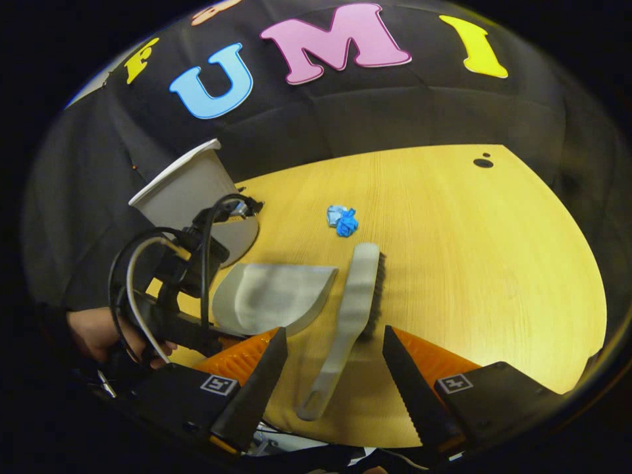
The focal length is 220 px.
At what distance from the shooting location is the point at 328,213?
1.290 ft

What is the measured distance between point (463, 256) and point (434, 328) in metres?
0.13

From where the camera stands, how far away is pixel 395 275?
0.922 feet

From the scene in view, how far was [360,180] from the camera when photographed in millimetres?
494

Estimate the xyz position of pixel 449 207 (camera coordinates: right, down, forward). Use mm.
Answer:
(249, -65, 334)

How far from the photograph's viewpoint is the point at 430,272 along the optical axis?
0.26 metres

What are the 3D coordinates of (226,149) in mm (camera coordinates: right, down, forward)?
(-345, -376, 679)

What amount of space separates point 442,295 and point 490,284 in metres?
0.08

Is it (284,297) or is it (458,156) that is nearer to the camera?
(284,297)

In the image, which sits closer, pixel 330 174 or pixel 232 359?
pixel 232 359

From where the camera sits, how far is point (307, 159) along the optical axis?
2.192 feet

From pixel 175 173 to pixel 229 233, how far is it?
0.17m

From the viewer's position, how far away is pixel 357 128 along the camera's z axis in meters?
0.53

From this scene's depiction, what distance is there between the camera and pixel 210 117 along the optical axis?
0.56m

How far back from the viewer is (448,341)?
7.26 inches

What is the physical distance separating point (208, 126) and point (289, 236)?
23.74 inches

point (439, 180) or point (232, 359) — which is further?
point (439, 180)

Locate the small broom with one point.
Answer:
(352, 309)
